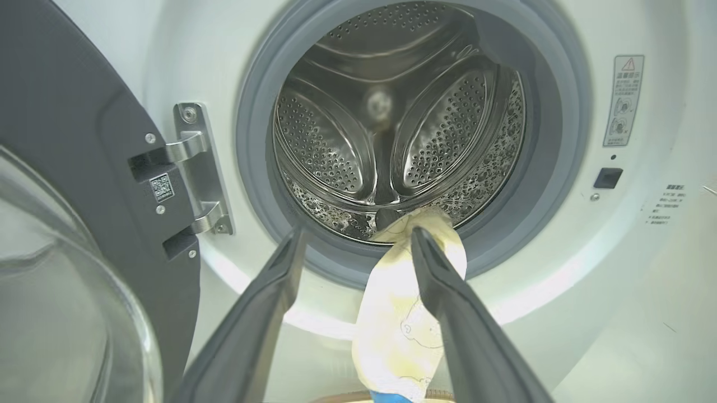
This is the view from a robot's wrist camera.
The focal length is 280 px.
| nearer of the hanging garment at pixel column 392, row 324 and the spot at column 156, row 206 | The spot at column 156, row 206. |
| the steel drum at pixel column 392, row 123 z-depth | 56.8 centimeters. |
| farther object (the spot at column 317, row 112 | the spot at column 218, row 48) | The spot at column 317, row 112. |
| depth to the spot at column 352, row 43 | 46.8 centimeters. |
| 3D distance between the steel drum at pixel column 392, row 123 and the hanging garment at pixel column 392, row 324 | 38.6 centimeters. |
